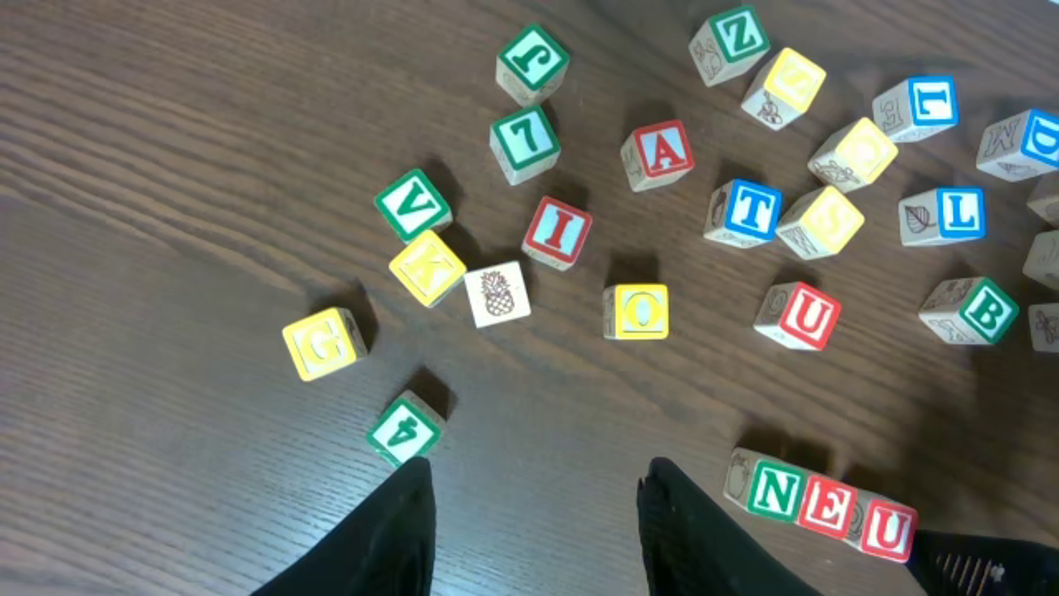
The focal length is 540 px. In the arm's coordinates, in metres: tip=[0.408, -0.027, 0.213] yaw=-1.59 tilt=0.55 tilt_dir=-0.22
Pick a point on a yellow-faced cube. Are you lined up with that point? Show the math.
Yellow-faced cube: pixel (427, 267)
Where the gripper would land: (485, 388)
Gap right in the image ≈ -0.033 m
Gap up in the image ≈ 0.065 m
Image right, in the arm's axes = (cos(yaw), sin(yaw)) = (cos(-1.59), sin(-1.59)) = (-0.019, -1.000)
Image up, in the arm's axes = (-sin(yaw), cos(yaw)) = (1.000, -0.019)
Move = gap right · image right + gap up · image up = -0.033 · (-0.019, -1.000) + 0.065 · (1.000, -0.019) = (0.066, 0.032) m
Target = tip + move = (0.408, -0.027) + (0.066, 0.032) = (0.474, 0.005) m
Length of the move = √(0.066² + 0.032²) = 0.073 m
Lined up (within 0.02 m)? 0.073 ≥ 0.02, so no
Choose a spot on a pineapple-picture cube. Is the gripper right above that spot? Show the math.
Pineapple-picture cube: pixel (498, 297)
Where the gripper would land: (485, 388)
Gap right in the image ≈ 0.005 m
Gap up in the image ≈ 0.051 m
Image right, in the arm's axes = (cos(yaw), sin(yaw)) = (cos(-1.59), sin(-1.59)) = (-0.019, -1.000)
Image up, in the arm's axes = (-sin(yaw), cos(yaw)) = (1.000, -0.019)
Move = gap right · image right + gap up · image up = 0.005 · (-0.019, -1.000) + 0.051 · (1.000, -0.019) = (0.051, -0.006) m
Target = tip + move = (0.408, -0.027) + (0.051, -0.006) = (0.459, -0.033) m
Length of the move = √(0.051² + (-0.006)²) = 0.051 m
Lined up (within 0.02 m)? 0.051 ≥ 0.02, so no
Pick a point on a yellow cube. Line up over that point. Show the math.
Yellow cube: pixel (821, 222)
Where the gripper would land: (485, 388)
Gap right in the image ≈ 0.188 m
Gap up in the image ≈ 0.097 m
Image right, in the arm's axes = (cos(yaw), sin(yaw)) = (cos(-1.59), sin(-1.59)) = (-0.019, -1.000)
Image up, in the arm's axes = (-sin(yaw), cos(yaw)) = (1.000, -0.019)
Move = gap right · image right + gap up · image up = 0.188 · (-0.019, -1.000) + 0.097 · (1.000, -0.019) = (0.093, -0.190) m
Target = tip + move = (0.408, -0.027) + (0.093, -0.190) = (0.501, -0.217) m
Length of the move = √(0.093² + (-0.190)²) = 0.212 m
Lined up before moving (within 0.02 m)? 0.212 ≥ 0.02, so no
